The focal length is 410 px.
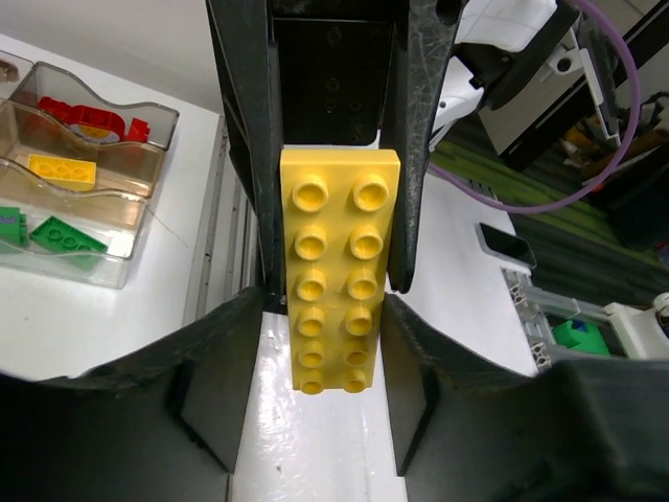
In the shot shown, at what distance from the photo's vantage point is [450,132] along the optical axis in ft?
10.674

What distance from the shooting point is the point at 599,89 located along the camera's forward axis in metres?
0.558

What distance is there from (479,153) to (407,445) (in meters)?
3.517

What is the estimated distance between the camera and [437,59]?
115mm

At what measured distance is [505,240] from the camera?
33.89 inches

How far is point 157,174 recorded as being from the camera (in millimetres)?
476

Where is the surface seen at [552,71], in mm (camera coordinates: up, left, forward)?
(339, -404, 753)

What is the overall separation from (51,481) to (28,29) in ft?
2.492

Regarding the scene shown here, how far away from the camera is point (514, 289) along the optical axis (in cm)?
78.0

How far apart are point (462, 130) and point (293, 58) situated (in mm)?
3564

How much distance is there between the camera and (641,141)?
12.197 feet

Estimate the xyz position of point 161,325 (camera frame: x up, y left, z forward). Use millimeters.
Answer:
(-75, 183, 431)

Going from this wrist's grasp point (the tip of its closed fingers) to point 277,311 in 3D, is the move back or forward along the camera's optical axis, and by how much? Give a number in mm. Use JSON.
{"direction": "forward", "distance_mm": 347}

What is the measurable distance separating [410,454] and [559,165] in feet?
15.476

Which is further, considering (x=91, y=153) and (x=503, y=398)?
(x=91, y=153)

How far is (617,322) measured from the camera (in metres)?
0.842

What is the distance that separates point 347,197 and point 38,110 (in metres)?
0.473

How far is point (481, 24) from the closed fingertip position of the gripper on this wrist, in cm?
29.6

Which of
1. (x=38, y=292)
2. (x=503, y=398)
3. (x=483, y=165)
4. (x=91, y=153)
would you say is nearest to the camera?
(x=503, y=398)

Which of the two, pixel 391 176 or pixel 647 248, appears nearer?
pixel 391 176

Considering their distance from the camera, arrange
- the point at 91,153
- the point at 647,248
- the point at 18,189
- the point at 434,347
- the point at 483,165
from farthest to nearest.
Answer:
the point at 647,248 → the point at 483,165 → the point at 91,153 → the point at 18,189 → the point at 434,347

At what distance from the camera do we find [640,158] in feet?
12.169

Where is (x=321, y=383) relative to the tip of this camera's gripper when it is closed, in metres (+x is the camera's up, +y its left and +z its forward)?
(-0.031, -0.001, 0.003)

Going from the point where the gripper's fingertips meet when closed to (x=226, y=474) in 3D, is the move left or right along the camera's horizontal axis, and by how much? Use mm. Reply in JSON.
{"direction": "left", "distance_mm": 23}

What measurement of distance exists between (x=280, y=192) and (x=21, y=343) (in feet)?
1.230

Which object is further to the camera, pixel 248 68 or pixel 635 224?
pixel 635 224

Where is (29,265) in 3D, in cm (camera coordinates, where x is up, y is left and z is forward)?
(-1.0, 29.5, 39.3)
